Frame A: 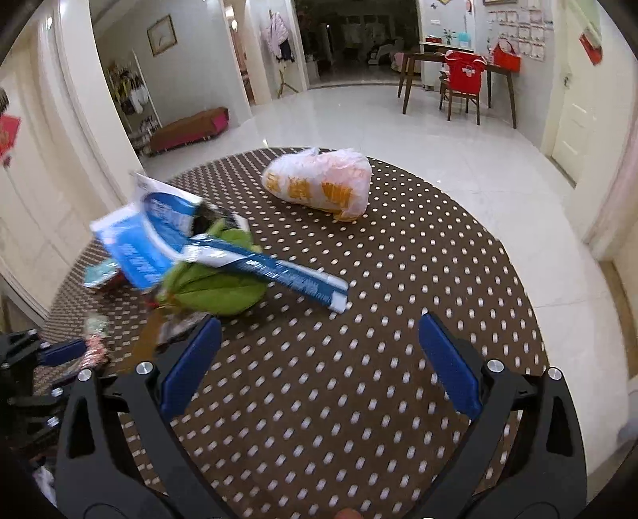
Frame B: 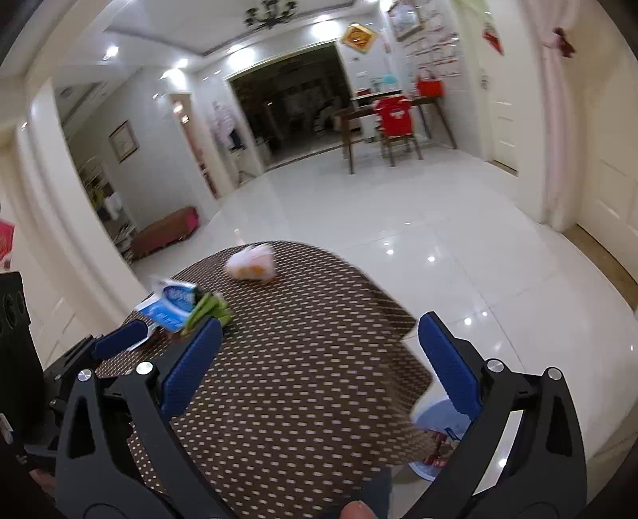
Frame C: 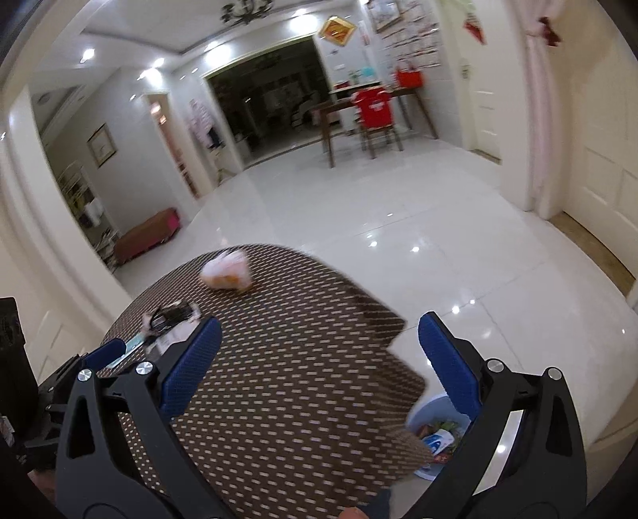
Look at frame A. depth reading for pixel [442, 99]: 233 cm
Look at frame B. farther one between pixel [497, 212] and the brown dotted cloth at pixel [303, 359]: Pixel [497, 212]
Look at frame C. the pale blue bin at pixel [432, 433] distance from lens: 52 cm
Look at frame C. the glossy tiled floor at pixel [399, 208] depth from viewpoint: 172 cm
